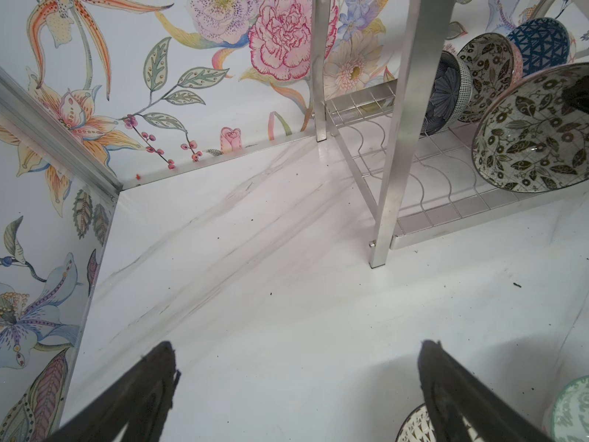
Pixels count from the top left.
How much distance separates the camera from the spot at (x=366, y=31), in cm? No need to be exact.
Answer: ~43 centimetres.
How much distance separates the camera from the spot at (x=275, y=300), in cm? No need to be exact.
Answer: ~34 centimetres.
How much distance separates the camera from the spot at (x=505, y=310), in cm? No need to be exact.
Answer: ~29 centimetres.
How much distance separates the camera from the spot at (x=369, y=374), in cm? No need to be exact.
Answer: ~28 centimetres.
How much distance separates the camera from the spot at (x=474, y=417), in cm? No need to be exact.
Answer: ~7 centimetres.
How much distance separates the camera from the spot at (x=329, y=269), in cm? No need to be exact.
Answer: ~35 centimetres.
